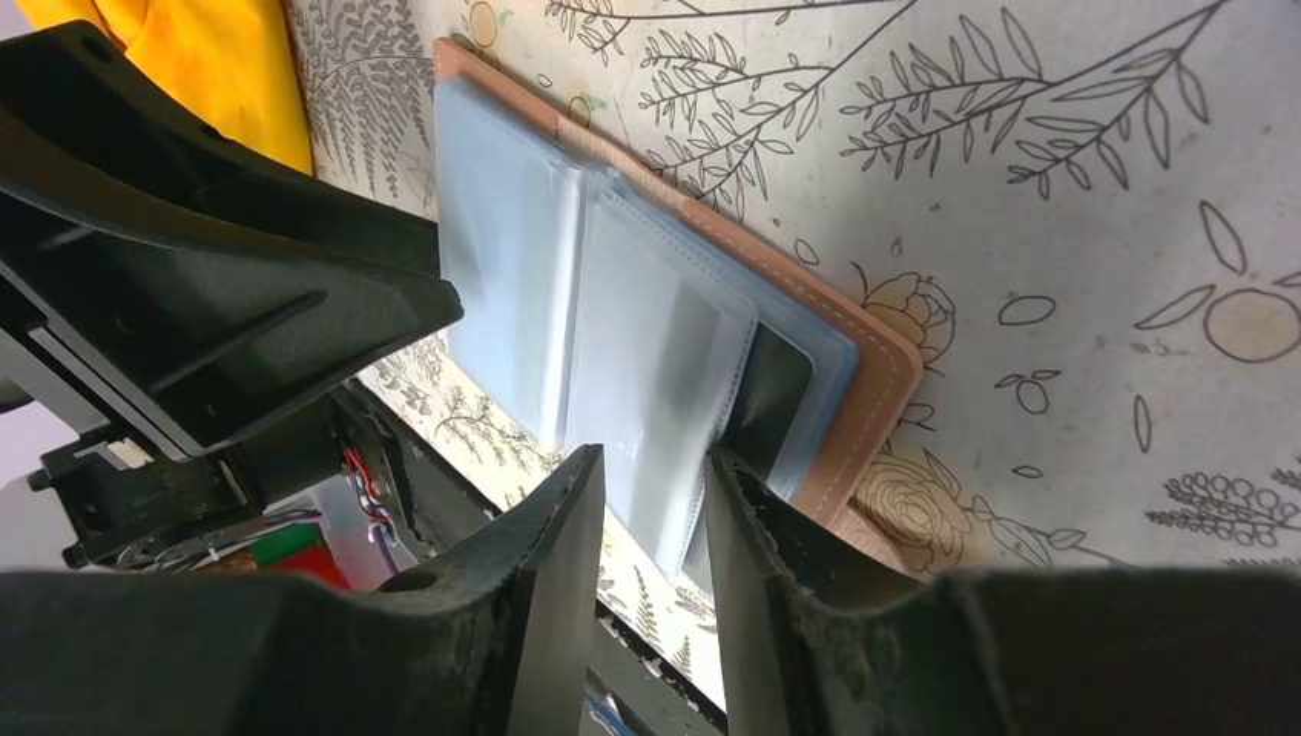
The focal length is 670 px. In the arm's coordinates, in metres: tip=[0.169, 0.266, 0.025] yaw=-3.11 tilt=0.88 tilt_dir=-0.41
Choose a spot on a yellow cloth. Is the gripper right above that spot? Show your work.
Yellow cloth: pixel (204, 46)
Where the gripper would land: (683, 439)
Offset right in the picture ≈ -0.308 m
Offset up in the picture ≈ 0.069 m
Picture right, in the arm's axes = (cos(yaw), sin(yaw)) = (cos(-3.11), sin(-3.11)) = (-1.000, -0.032)
Picture up, in the arm's axes = (-sin(yaw), cos(yaw)) = (0.032, -1.000)
Move = offset right × picture right + offset up × picture up = -0.308 × (-1.000, -0.032) + 0.069 × (0.032, -1.000) = (0.310, -0.059) m
Goal = tip + move = (0.169, 0.266) + (0.310, -0.059) = (0.479, 0.207) m
Length of the move = √(0.310² + (-0.059)²) = 0.316 m
Lined up (within 0.02 m)? 0.316 ≥ 0.02, so no
